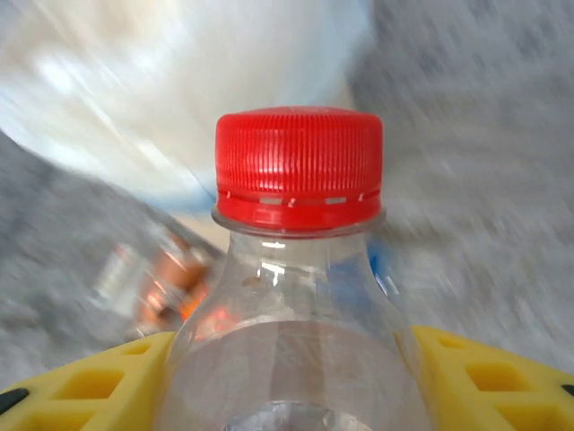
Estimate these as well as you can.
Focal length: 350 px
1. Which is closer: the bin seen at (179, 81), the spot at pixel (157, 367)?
Going with the spot at pixel (157, 367).
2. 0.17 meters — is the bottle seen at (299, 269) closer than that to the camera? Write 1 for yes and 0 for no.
1
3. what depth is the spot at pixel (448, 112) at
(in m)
Roughly 0.45 meters from the viewpoint.
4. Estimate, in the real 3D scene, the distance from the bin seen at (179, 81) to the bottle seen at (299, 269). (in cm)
~14 centimeters
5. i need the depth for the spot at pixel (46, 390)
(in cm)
Its depth is about 6 centimeters.
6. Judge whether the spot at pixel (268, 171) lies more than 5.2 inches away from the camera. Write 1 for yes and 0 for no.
0
